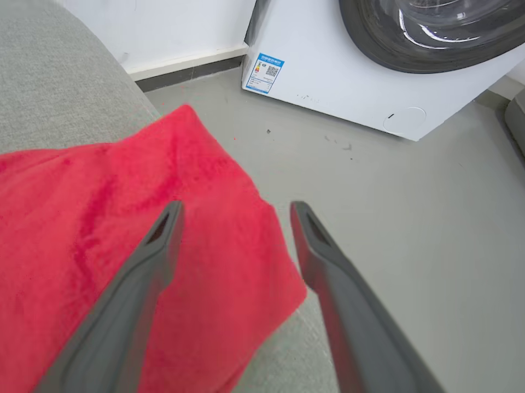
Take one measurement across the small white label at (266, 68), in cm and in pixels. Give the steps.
True size ≈ 9.3 cm
Edges: (258, 91), (271, 57)
Apparent size = √((271 - 258)² + (91 - 57)²) = 36 px
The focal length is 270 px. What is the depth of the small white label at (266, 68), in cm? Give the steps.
Depth = focal length × true size / apparent size = 270 × 9.3 / 36 = 69.8 cm
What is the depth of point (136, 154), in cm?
15.5
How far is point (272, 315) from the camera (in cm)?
13.5
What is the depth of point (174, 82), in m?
0.705
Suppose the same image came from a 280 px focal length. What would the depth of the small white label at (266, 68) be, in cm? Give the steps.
Depth = focal length × true size / apparent size = 280 × 9.3 / 36 = 72.3 cm
